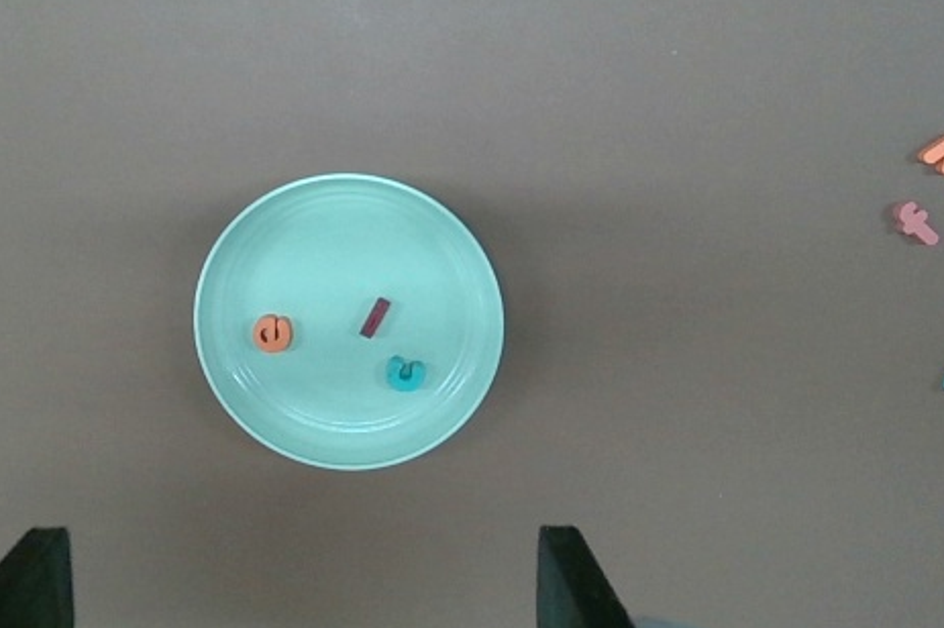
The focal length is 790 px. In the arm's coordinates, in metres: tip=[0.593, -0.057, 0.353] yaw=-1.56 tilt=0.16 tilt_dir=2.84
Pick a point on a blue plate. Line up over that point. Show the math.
Blue plate: pixel (331, 245)
Spot straight below the gripper: (367, 212)
Offset right in the image ≈ -0.023 m
Offset up in the image ≈ -0.022 m
Image right, in the arm's axes = (cos(yaw), sin(yaw)) = (cos(-1.56), sin(-1.56)) = (0.011, -1.000)
Image up, in the arm's axes = (-sin(yaw), cos(yaw)) = (1.000, 0.011)
Move = offset right · image right + offset up · image up = -0.023 · (0.011, -1.000) + (-0.022) · (1.000, 0.011) = (-0.022, 0.023) m
Goal = tip + move = (0.593, -0.057) + (-0.022, 0.023) = (0.571, -0.034) m
Length of the move = √((-0.022)² + 0.023²) = 0.032 m
Lined up before the move (within 0.02 m)? 0.032 ≥ 0.02, so no
